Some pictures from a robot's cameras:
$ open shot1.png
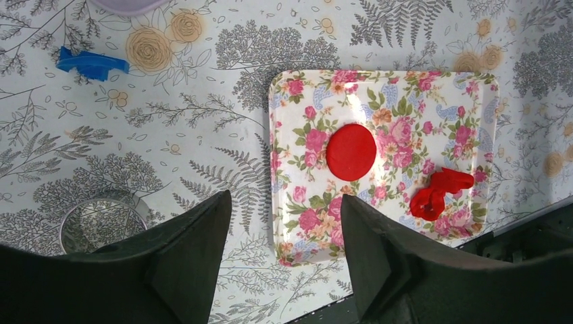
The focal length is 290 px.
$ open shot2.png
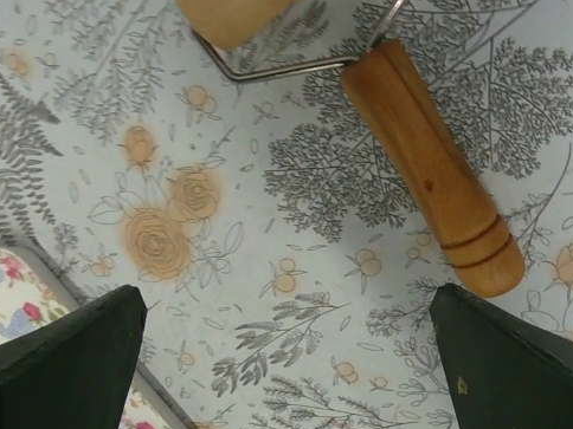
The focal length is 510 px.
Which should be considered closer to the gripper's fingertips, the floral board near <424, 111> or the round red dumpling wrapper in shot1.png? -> round red dumpling wrapper
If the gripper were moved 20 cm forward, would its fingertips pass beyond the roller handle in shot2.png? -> Yes.
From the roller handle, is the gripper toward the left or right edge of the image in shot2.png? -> left
